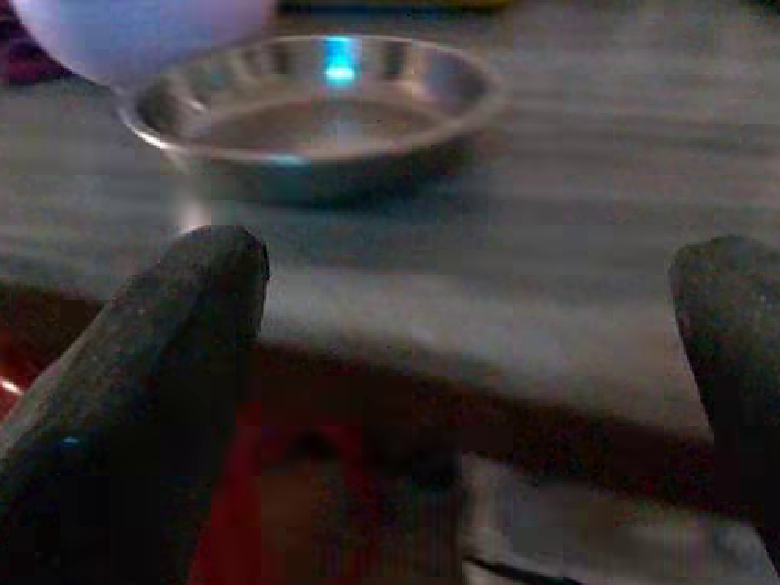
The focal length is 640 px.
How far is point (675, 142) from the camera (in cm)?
25.1
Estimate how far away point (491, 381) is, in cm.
15.2
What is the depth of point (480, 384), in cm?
15.3
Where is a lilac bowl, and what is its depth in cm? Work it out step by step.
Position in the image: (117, 14)
Edge pixels: (27, 28), (276, 5)
Span in pixels = sqrt((276 - 27)^2 + (28 - 5)^2) = 250 px
Real span ≈ 11.8 cm
Distance = focal length * real span / span in pixels = 640 * 11.8 / 250 = 30.2 cm
